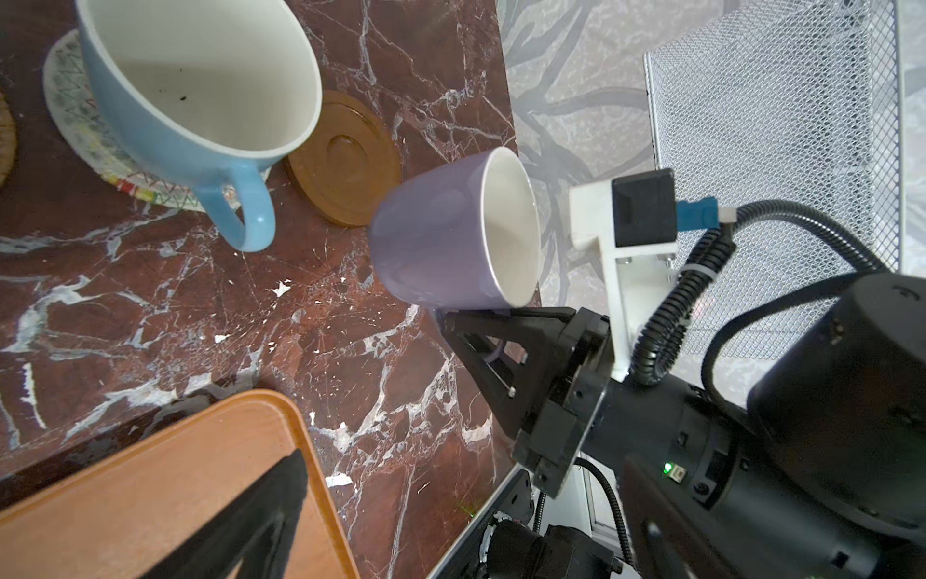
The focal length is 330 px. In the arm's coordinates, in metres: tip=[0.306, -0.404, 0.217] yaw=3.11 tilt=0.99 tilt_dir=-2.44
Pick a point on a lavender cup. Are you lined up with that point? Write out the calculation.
Lavender cup: pixel (455, 227)
Where the gripper would land if lowered vertically: (243, 396)
Gap right in the picture ≈ 0.044 m
Gap up in the picture ≈ 0.088 m
Picture right, in the arm's axes = (cos(yaw), sin(yaw)) = (cos(3.11), sin(3.11)) = (-1.000, 0.032)
Picture up, in the arm's axes = (-sin(yaw), cos(yaw)) = (-0.032, -1.000)
Move = gap right × picture right + gap up × picture up = 0.044 × (-1.000, 0.032) + 0.088 × (-0.032, -1.000) = (-0.047, -0.087) m
Goal = tip + move = (0.306, -0.404) + (-0.047, -0.087) = (0.259, -0.491) m
Distance to move = √((-0.047)² + (-0.087)²) = 0.099 m
Lined up (within 0.02 m)? 0.099 ≥ 0.02, so no
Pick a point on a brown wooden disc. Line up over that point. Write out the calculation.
Brown wooden disc: pixel (345, 165)
Where the gripper would land if lowered vertically: (243, 396)
Gap right in the picture ≈ 0.065 m
Gap up in the picture ≈ 0.176 m
Picture right, in the arm's axes = (cos(yaw), sin(yaw)) = (cos(3.11), sin(3.11)) = (-1.000, 0.032)
Picture up, in the arm's axes = (-sin(yaw), cos(yaw)) = (-0.032, -1.000)
Move = gap right × picture right + gap up × picture up = 0.065 × (-1.000, 0.032) + 0.176 × (-0.032, -1.000) = (-0.071, -0.174) m
Goal = tip + move = (0.306, -0.404) + (-0.071, -0.174) = (0.235, -0.578) m
Distance to move = √((-0.071)² + (-0.174)²) = 0.188 m
Lined up to begin with (within 0.02 m)? 0.188 ≥ 0.02, so no
